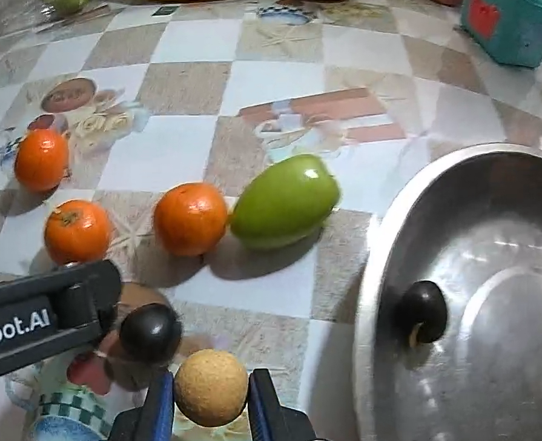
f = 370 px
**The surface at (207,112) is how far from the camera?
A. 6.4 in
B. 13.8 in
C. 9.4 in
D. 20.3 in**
C. 9.4 in

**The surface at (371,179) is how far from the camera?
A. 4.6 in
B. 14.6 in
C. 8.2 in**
C. 8.2 in

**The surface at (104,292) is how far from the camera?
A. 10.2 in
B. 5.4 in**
B. 5.4 in

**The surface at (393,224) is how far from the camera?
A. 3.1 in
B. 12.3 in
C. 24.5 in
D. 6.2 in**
D. 6.2 in

